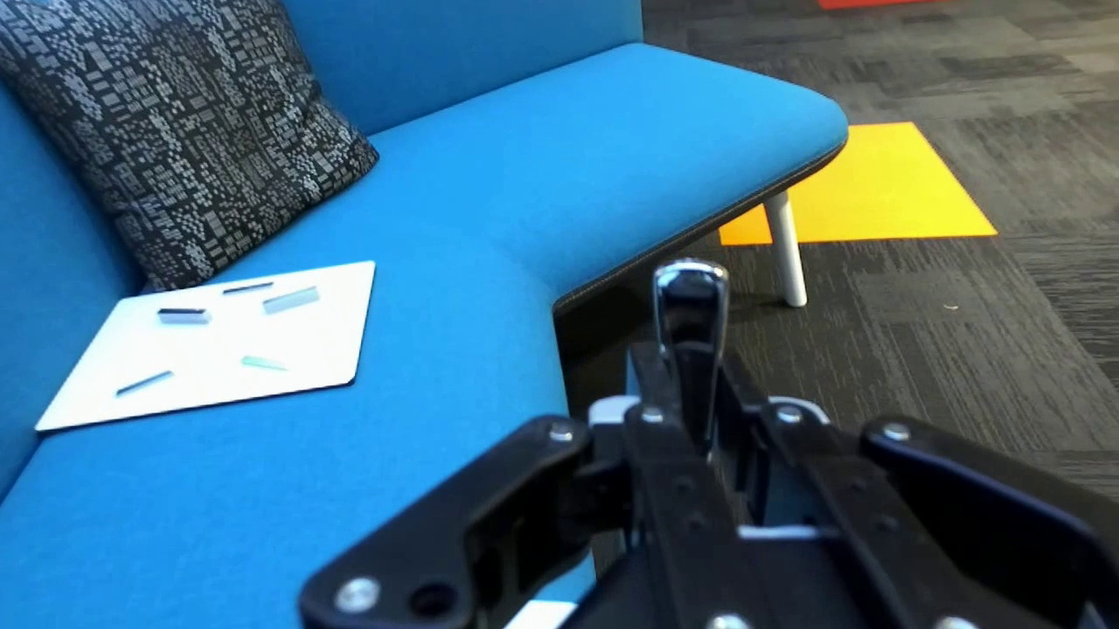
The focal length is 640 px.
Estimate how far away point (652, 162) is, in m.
0.94
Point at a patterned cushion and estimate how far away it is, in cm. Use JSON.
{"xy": [187, 131], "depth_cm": 77.3}
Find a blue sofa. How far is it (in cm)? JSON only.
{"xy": [472, 349], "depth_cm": 64.5}
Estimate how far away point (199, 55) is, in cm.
78.8
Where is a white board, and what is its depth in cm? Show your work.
Pixel: (226, 340)
Edges: (75, 366), (366, 321)
Span in pixels = sqrt((366 - 75)^2 + (366 - 321)^2) = 294 px
Real span ≈ 30.6 cm
Depth = focal length * real span / span in pixels = 640 * 30.6 / 294 = 66.6 cm
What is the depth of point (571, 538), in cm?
12.3
